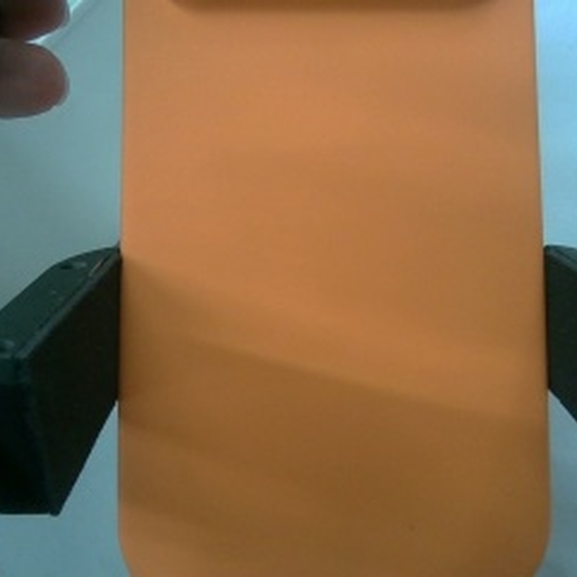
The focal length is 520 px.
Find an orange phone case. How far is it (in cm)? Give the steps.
Location: (332, 390)
Edge pixels: (123, 288), (542, 288)
Size in pixels = 542 - 123 = 419 px
Actual size ≈ 7.4 cm
Distance from the camera = focal length · actual size / size in pixels = 520 · 7.4 / 419 = 9.2 cm
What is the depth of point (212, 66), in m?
0.095
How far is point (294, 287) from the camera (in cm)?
9.3
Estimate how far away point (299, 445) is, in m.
0.092
